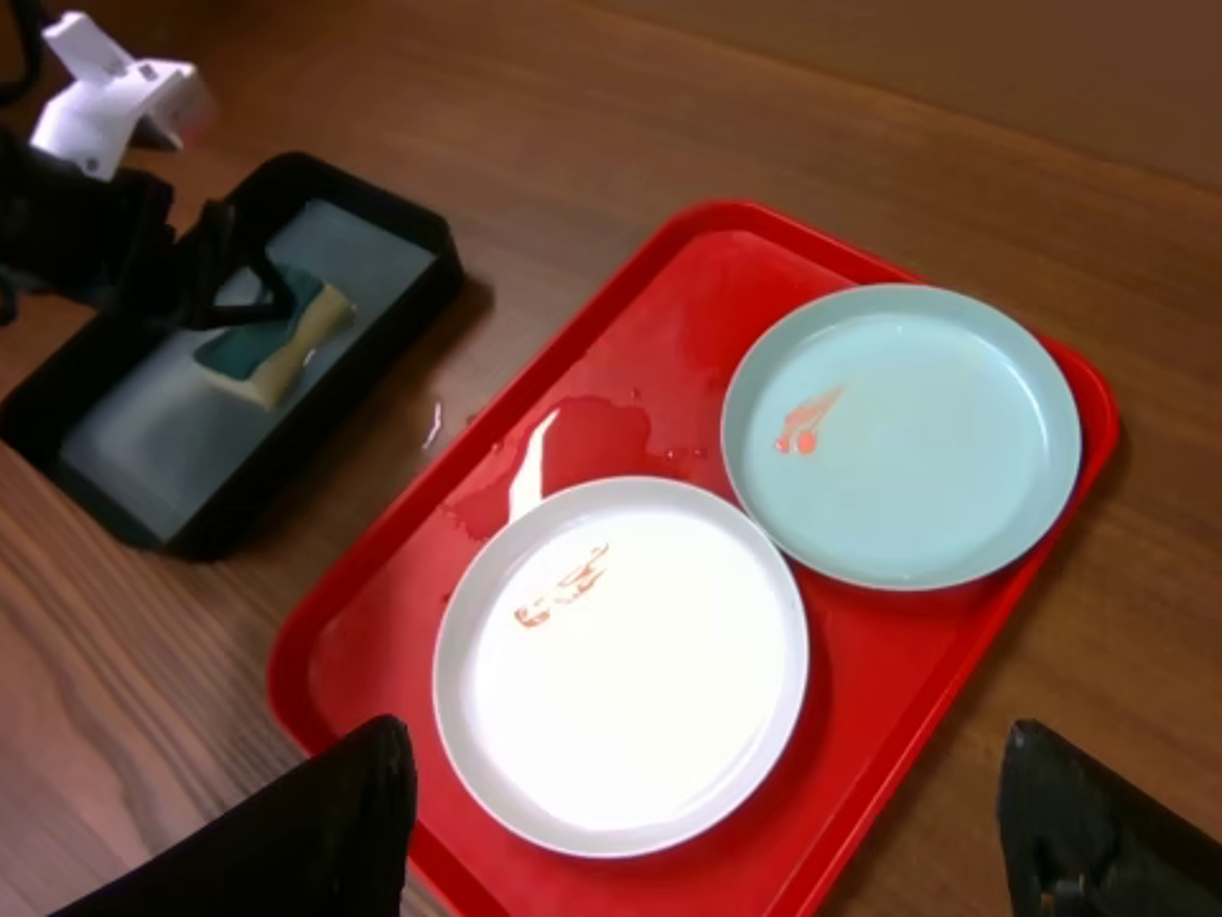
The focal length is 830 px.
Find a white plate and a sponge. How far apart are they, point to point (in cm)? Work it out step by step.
White plate: pixel (625, 635), depth ≈ 41.7 cm
Sponge: pixel (250, 357), depth ≈ 51.2 cm
Difference across the image ≈ 28.6 cm
Depth difference = 51.2 − 41.7 = 9.5 cm
Distance = √(difference across the image² + depth difference²) = √(28.6² + 9.5²) = 30.1 cm
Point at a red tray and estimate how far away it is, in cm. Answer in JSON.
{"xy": [637, 368], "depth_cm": 49.9}
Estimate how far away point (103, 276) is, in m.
0.381
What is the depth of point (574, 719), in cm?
40.1
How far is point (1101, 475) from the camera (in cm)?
42.7
